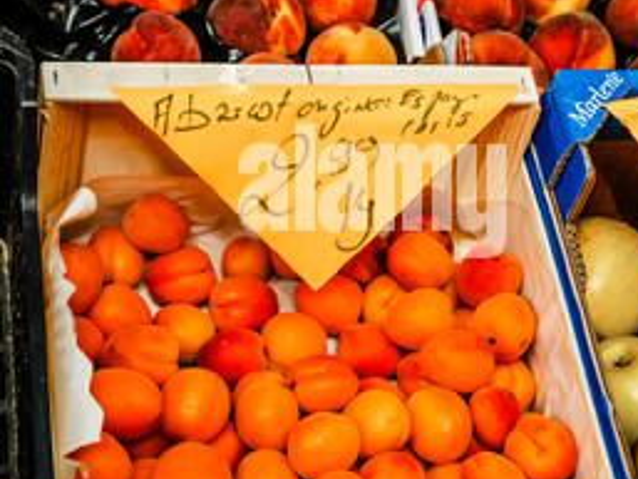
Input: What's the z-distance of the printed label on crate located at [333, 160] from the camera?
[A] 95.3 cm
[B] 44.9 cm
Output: [A] 95.3 cm
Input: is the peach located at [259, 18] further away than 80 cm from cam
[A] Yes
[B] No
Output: [A] Yes
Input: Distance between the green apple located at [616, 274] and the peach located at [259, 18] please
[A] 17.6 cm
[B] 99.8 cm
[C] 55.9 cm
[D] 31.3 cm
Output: [D] 31.3 cm
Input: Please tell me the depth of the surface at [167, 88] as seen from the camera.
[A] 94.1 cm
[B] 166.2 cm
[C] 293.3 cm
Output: [A] 94.1 cm
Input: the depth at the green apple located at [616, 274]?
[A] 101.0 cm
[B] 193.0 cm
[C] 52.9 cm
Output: [A] 101.0 cm
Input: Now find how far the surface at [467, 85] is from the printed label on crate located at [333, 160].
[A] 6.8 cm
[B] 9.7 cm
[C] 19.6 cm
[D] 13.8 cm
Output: [B] 9.7 cm
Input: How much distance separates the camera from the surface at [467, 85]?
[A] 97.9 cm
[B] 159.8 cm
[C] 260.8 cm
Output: [A] 97.9 cm
